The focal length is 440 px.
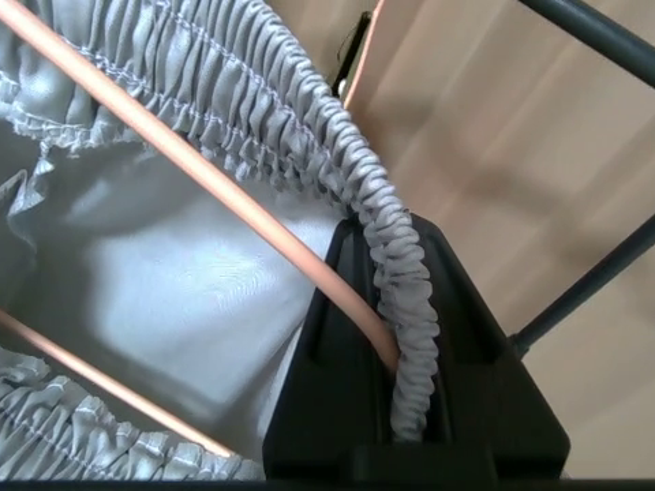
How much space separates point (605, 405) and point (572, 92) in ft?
2.14

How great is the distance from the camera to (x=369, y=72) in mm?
616

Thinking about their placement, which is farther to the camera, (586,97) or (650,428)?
(650,428)

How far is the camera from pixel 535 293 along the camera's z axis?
75.0 cm

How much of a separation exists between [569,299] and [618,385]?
1.870 feet

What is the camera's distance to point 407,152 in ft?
2.19

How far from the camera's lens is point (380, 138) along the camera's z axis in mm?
671

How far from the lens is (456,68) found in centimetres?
57.0

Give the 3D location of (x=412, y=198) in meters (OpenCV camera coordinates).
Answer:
(0.138, -0.077, 0.714)

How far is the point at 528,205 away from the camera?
2.145 feet

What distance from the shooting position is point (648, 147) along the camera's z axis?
0.55 meters

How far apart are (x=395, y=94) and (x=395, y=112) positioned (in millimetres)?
26

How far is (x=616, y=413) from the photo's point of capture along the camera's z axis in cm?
86.4

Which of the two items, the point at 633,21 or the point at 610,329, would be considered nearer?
the point at 633,21

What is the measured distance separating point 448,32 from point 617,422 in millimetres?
842

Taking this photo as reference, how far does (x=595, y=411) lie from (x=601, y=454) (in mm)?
173

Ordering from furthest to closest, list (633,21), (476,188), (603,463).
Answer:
(603,463) > (476,188) > (633,21)

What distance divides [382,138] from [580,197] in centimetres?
30.1

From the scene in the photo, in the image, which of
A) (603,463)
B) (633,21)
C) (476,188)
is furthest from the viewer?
(603,463)

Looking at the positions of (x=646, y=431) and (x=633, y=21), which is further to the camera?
(x=646, y=431)

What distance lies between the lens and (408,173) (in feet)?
2.26

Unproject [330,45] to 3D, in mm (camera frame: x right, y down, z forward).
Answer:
(5, -275, 610)

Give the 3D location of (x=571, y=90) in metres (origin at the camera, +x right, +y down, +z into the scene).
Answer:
(0.306, -0.195, 0.540)
